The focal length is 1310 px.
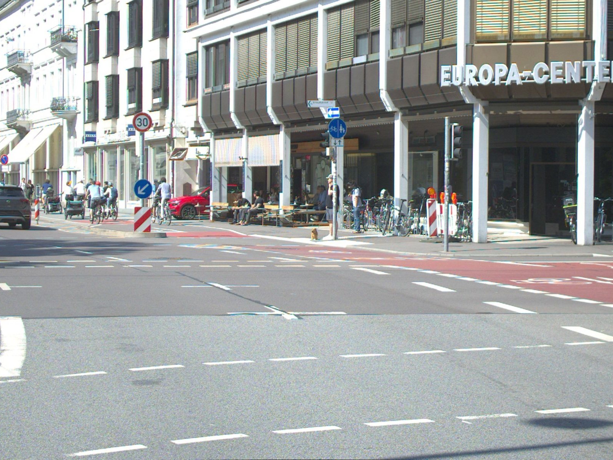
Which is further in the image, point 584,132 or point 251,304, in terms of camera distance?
point 584,132

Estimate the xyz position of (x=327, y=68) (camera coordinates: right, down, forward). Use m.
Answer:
(0.70, -5.35, 43.66)

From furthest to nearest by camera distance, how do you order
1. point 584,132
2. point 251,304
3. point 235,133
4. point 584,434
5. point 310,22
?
point 235,133 > point 310,22 > point 584,132 > point 251,304 > point 584,434

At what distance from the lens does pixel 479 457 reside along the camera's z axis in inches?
311

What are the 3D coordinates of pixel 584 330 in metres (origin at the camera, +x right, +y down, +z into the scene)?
(3.18, 1.14, 15.03)

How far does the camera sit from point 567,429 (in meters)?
8.83

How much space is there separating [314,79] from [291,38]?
10.7ft

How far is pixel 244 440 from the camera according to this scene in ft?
27.0

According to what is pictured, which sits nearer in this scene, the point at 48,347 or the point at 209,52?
the point at 48,347

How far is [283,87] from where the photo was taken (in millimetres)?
47725

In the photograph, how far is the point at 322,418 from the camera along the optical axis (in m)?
9.04

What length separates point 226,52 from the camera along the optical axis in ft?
177

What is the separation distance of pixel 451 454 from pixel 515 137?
3150 centimetres

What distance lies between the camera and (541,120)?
37.9 meters

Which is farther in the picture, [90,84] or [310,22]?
[90,84]

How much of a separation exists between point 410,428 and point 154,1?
56812mm

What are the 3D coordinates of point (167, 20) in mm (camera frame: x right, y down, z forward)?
(-6603, -9882, 62273)

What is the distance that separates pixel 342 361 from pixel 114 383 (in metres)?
2.35

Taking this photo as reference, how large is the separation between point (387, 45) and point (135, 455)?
33.2 metres

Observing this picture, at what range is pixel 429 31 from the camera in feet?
124

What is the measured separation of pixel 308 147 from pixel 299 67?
7243 millimetres

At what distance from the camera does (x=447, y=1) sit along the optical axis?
119ft

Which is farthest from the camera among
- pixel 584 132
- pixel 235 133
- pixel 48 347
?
pixel 235 133
